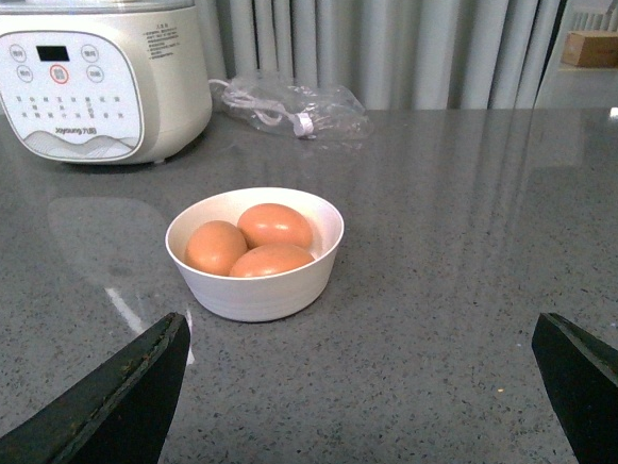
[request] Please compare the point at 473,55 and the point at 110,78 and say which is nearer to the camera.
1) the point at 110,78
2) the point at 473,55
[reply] 1
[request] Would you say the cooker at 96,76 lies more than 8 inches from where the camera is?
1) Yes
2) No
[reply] 1
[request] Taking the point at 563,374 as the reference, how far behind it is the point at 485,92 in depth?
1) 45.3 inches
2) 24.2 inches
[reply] 2
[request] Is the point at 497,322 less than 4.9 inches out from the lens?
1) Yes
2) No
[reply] 2
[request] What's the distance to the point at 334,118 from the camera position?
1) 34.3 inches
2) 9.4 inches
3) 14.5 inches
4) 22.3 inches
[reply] 4
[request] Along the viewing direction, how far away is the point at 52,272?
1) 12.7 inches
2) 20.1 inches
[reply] 1
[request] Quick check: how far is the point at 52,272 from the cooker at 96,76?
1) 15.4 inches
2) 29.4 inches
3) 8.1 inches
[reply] 3
